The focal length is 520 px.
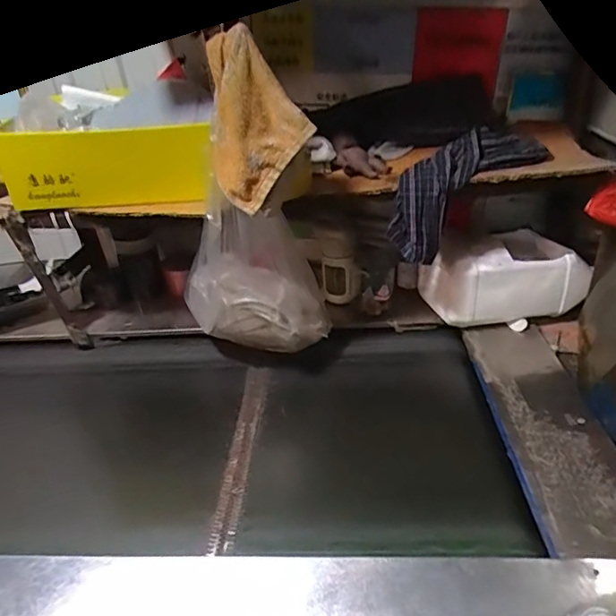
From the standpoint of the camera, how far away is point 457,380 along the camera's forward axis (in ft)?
2.743

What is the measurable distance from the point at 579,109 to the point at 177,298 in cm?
82.1

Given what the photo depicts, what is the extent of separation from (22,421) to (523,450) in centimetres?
82.7

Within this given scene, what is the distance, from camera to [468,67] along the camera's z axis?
1.058 m

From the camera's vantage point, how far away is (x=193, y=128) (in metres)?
0.810

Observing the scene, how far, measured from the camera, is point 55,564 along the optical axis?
549 millimetres

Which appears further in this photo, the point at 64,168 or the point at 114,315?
the point at 114,315

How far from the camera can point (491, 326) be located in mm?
939

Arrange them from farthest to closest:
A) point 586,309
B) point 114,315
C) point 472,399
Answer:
point 114,315 > point 586,309 > point 472,399

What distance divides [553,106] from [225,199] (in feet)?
2.223

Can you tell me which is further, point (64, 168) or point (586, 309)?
point (586, 309)

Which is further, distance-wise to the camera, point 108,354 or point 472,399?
point 108,354

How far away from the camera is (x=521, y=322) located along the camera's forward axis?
93.8 cm

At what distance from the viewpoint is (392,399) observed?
0.830 meters

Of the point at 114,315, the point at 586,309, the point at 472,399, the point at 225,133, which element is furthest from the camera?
the point at 114,315

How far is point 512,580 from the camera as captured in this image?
508 mm

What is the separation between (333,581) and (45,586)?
0.970 feet

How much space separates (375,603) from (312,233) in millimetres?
660

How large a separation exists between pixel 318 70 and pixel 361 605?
3.054ft

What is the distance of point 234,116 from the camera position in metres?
0.690

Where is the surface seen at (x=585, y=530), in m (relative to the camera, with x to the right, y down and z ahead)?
(0.297, 0.239, 0.559)

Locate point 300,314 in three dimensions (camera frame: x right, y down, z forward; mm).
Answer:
(-13, 11, 861)

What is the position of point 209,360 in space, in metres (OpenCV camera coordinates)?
(-0.175, 0.093, 0.923)
